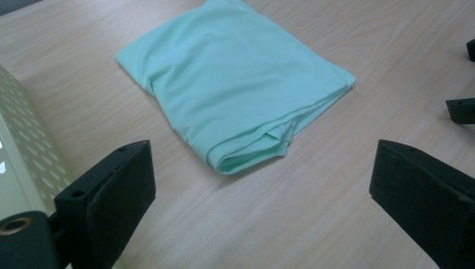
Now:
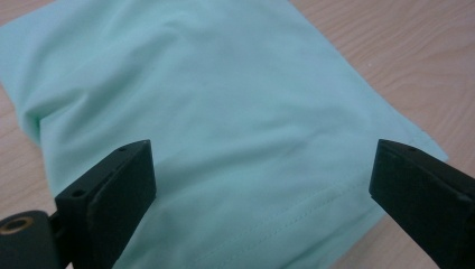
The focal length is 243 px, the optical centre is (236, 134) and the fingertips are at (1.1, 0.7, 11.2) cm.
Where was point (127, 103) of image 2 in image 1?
[191, 71]
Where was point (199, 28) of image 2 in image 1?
[220, 35]
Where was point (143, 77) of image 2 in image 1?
[197, 60]
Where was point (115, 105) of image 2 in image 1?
[185, 72]
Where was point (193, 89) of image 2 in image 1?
[221, 62]
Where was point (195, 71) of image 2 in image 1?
[221, 54]
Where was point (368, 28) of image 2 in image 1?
[315, 26]
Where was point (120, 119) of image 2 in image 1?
[189, 78]
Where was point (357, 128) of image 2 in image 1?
[307, 71]
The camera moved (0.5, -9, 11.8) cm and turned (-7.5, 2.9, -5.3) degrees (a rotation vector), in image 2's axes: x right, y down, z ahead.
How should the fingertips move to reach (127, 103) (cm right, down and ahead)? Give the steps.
In image 1: (191, 71)
Lens distortion: small
With the camera's turn undone = (191, 71) rotated by (7.5, -2.9, 5.3) degrees = (184, 30)
Parallax in y = 30 - 103 = -73 px
Pixels from centre = 30 - 134 = -104 px
Depth = (focal length * move down - pixels from centre * move ahead) / parallax = (243 * (-9) - (-104) * 11.8) / (-73) = (-2187 - (-1227.2)) / (-73) = -959.8 / (-73) = 13.1 cm
Right of the camera = (x - centre x) * depth / focal length = (127 - 236) * 13.1 / 243 = -5.9 cm
Down from the camera = (y - centre y) * depth / focal length = (103 - 134) * 13.1 / 243 = -1.7 cm
Offset = (right, down, depth) - fingertips = (-5.9, -1.7, 13.1) - (1.1, 0.7, 11.2) = (-7.0, -2.4, 1.9) cm
Between the fingers? no
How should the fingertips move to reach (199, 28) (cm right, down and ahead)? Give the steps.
In image 1: (220, 35)
Lens distortion: small
With the camera's turn undone = (220, 35) rotated by (7.5, -2.9, 5.3) degrees = (218, -7)
Parallax in y = -7 - 28 = -35 px
Pixels from centre = -7 - 134 = -141 px
Depth = (focal length * move down - pixels from centre * move ahead) / parallax = (243 * (-9) - (-141) * 11.8) / (-35) = (-2187 - (-1663.8)) / (-35) = -523.2 / (-35) = 14.9 cm
Right of the camera = (x - centre x) * depth / focal length = (199 - 236) * 14.9 / 243 = -2.3 cm
Down from the camera = (y - centre y) * depth / focal length = (28 - 134) * 14.9 / 243 = -6.5 cm
Offset = (right, down, depth) - fingertips = (-2.3, -6.5, 14.9) - (1.1, 0.7, 11.2) = (-3.4, -7.2, 3.7) cm
Between the fingers? no
